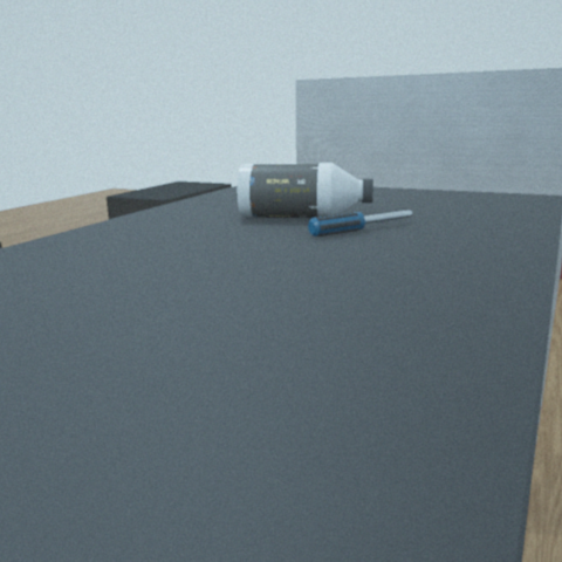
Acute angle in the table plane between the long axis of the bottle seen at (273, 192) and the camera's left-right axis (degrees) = 7
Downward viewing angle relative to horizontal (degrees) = 17
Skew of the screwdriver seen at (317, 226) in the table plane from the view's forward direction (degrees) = 60
